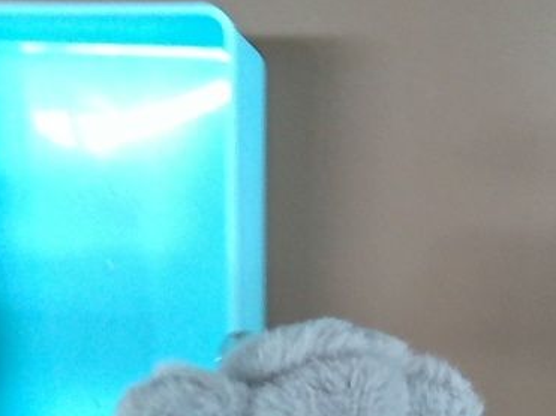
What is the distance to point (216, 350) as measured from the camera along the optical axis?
0.428 m

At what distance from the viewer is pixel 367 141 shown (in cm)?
38.1

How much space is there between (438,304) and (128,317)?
0.745 feet

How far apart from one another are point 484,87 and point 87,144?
268 mm

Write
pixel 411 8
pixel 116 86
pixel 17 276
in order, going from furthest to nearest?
1. pixel 17 276
2. pixel 116 86
3. pixel 411 8

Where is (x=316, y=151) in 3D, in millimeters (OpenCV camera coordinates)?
(27, -36, 388)

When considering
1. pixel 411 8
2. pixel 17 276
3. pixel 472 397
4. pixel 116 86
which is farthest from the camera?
pixel 17 276

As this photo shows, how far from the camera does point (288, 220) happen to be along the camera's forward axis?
0.399 m

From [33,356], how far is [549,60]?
425 mm

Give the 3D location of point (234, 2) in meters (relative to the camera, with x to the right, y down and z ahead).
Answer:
(-0.026, -0.128, 0.384)

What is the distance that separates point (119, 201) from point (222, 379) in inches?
12.40

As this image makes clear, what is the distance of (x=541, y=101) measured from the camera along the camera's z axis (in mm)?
355

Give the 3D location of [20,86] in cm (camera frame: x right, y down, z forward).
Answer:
(-17.3, -8.1, 42.5)

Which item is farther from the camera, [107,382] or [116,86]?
[107,382]

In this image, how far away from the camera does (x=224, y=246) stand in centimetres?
41.2

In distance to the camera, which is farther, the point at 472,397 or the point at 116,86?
the point at 116,86

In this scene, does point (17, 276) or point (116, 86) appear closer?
point (116, 86)

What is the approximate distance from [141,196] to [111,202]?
23mm

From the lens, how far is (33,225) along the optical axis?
1.450 feet

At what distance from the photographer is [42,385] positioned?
0.464 m

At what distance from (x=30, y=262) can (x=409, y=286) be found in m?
0.278

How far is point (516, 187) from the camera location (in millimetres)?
366

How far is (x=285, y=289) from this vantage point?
0.408 metres
